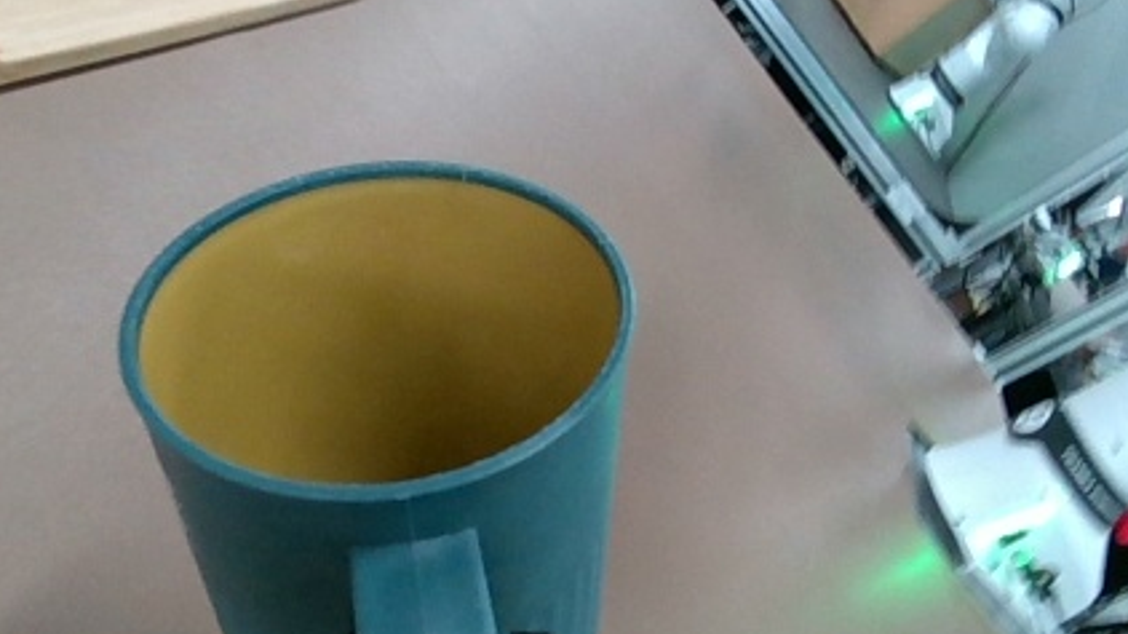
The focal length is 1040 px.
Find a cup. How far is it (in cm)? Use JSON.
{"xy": [372, 357], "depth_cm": 21.8}
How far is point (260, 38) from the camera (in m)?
0.545
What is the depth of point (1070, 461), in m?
0.940
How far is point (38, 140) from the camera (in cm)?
38.8
